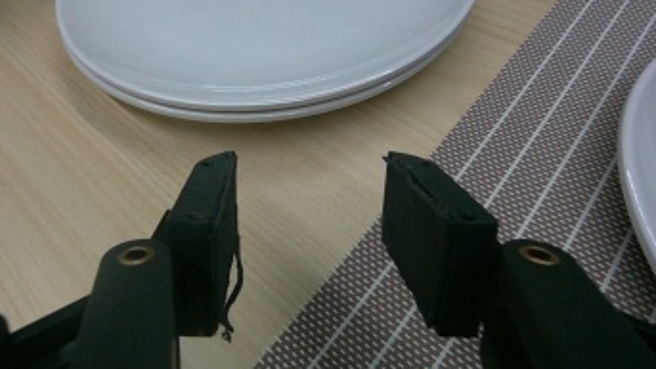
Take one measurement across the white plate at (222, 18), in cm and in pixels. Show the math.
Physical size ≈ 17.5 cm
Edges: (58, 19), (461, 19)
Size in pixels = 461 - 58 = 403 px
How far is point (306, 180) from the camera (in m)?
0.155
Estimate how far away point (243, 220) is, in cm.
14.8
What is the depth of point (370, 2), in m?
0.205
